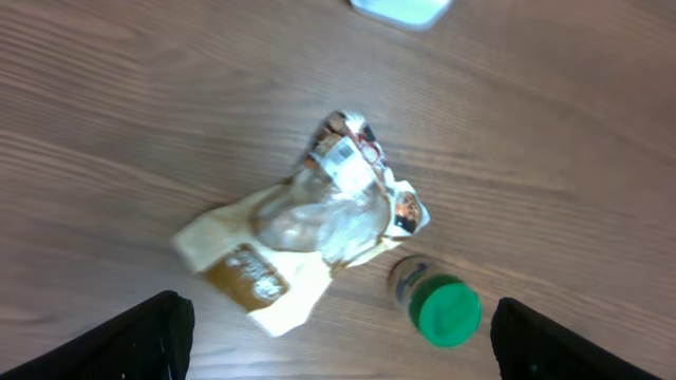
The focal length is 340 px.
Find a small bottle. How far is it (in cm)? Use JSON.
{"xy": [439, 302], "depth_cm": 32.1}
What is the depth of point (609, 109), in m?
0.436
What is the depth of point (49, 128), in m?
0.311
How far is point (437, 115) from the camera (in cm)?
38.8
